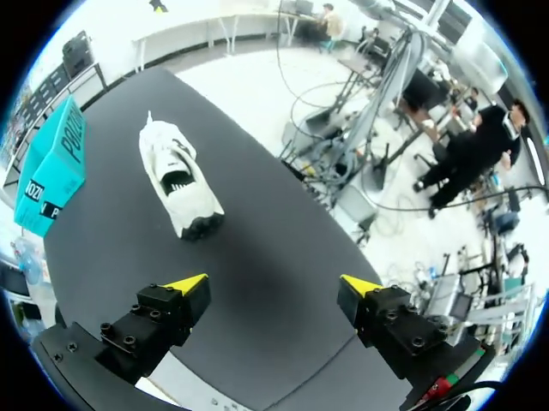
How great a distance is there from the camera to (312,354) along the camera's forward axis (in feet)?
0.80

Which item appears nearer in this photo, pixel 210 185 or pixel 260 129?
pixel 210 185

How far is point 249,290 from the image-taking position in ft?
0.90

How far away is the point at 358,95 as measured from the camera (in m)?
2.04

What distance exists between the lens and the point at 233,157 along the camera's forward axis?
0.36 meters

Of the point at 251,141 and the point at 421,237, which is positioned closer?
the point at 251,141

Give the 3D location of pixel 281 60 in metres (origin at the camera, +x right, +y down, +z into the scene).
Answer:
(0.103, -2.342, 2.117)

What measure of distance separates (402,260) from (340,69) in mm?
3246

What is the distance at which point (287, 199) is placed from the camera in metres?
0.35

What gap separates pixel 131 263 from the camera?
24.7cm

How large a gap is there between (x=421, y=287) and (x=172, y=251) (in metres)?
1.82

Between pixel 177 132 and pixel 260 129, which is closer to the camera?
pixel 177 132

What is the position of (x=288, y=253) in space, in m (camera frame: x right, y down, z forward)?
(0.024, 0.077, 0.310)

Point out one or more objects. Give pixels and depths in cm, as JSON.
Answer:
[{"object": "shoe", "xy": [179, 183], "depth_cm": 24.4}]

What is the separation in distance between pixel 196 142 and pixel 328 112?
3.205ft

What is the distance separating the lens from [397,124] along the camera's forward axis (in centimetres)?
198.0

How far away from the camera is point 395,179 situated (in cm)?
150.2

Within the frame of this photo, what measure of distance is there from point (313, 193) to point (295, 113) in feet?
3.19
